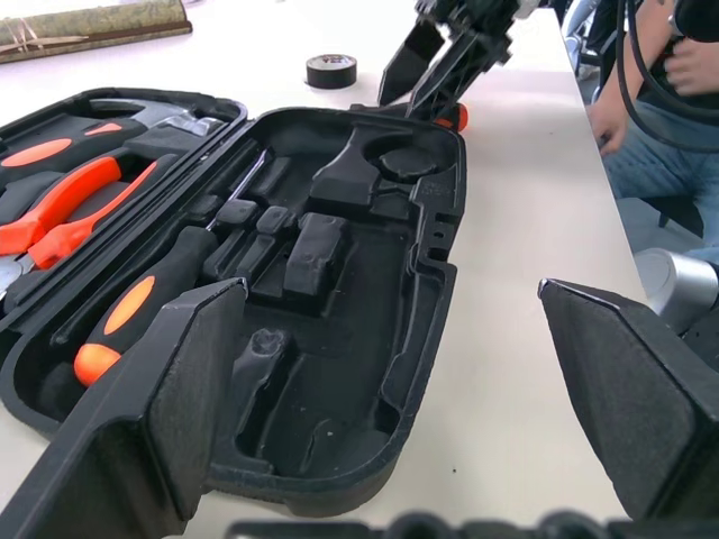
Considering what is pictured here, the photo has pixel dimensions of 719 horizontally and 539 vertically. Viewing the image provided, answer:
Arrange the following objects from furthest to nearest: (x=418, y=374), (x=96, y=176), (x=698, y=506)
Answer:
(x=96, y=176)
(x=418, y=374)
(x=698, y=506)

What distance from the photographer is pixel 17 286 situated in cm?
18.0

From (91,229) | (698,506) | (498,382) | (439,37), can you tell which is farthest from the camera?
(439,37)

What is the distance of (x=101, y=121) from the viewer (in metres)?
0.30

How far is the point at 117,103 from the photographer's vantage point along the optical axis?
321 mm

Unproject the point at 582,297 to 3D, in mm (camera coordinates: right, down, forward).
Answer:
(43, 5, 85)

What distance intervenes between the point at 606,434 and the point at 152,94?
353 mm

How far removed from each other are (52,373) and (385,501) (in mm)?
124

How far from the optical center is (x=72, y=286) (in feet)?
0.58

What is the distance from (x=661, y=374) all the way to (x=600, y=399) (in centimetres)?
1.7

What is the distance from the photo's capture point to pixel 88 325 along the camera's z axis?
6.75 inches

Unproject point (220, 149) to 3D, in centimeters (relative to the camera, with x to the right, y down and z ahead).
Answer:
(-8.1, -7.0, 25.8)

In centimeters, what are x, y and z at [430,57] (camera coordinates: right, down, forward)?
(5.1, -15.6, 32.5)

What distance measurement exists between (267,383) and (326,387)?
0.02 m

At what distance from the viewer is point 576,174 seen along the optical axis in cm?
29.3

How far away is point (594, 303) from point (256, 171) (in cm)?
21.6

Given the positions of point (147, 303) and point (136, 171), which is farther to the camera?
point (136, 171)

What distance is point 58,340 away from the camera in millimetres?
162

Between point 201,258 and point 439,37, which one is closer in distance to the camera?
point 201,258

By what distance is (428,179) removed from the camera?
241 millimetres

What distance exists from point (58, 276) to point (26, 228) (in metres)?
0.05

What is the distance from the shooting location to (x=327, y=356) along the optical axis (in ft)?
0.57

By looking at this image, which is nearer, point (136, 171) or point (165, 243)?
point (165, 243)
